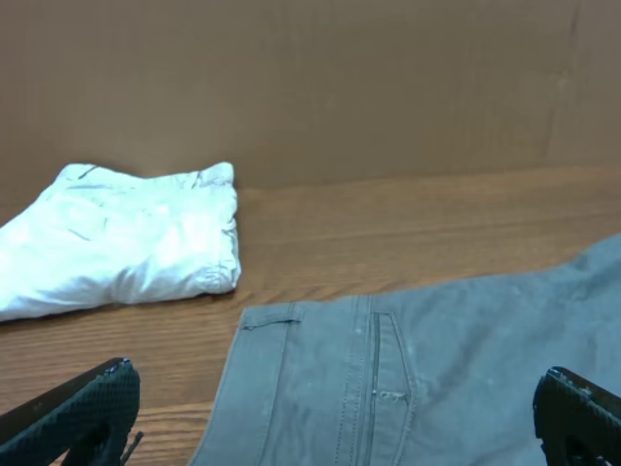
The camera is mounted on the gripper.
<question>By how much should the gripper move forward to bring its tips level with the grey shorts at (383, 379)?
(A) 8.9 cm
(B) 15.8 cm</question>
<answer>B</answer>
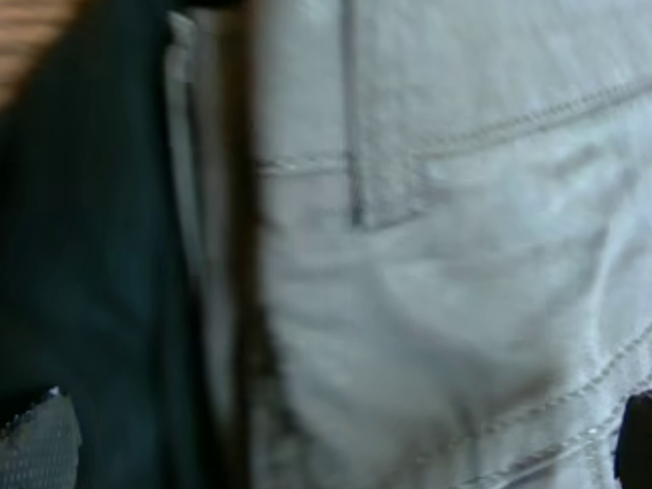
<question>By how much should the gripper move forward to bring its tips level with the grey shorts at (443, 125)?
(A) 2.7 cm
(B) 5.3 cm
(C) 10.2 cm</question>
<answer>A</answer>
